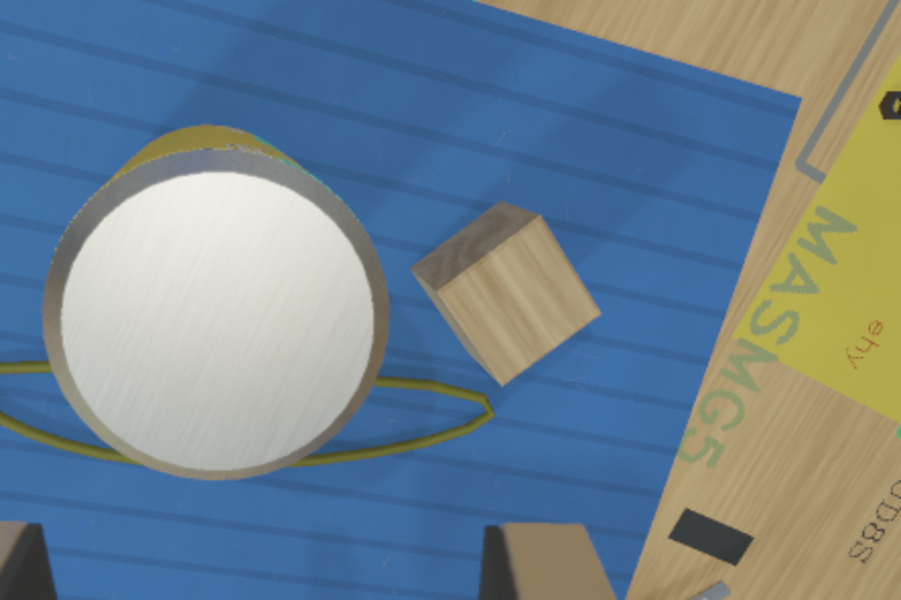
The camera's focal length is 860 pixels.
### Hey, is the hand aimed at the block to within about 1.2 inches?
no

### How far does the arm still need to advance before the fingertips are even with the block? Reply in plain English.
The block is 6.6 inches ahead.

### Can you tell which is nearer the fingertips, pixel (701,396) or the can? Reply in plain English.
That's the can.

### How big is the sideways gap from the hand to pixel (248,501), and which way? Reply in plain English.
Estimate: 1.2 inches to the left.

